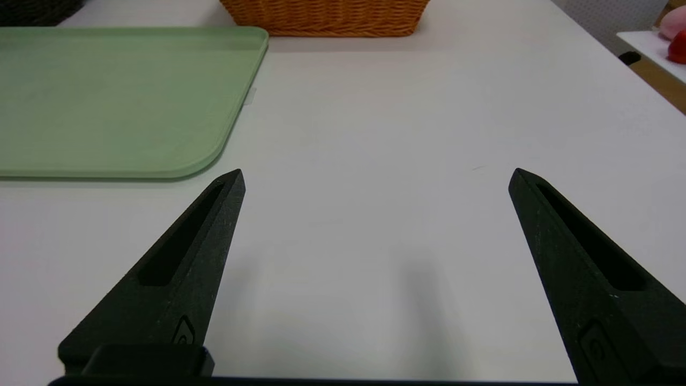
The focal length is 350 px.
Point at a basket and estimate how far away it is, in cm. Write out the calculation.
Position in the image: (291, 17)
Edge pixels: (233, 18), (419, 18)
Apparent size = 419 - 233 = 186 px
Real size ≈ 22.6 cm
Depth = focal length × real size / apparent size = 350 × 22.6 / 186 = 42.5 cm
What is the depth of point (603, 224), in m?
0.224
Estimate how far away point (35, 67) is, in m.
0.386
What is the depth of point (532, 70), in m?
0.380
